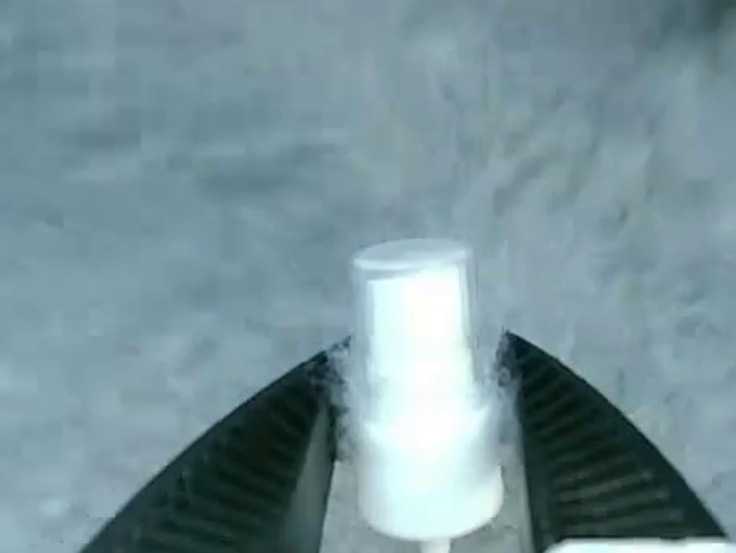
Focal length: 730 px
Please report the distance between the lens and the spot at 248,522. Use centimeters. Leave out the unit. 8.9
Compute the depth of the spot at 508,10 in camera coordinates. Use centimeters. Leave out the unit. 12.1
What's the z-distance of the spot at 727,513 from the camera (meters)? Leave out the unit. 0.153
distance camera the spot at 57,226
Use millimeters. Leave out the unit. 143
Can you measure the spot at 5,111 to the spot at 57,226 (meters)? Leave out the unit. 0.023
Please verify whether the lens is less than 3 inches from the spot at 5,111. nope
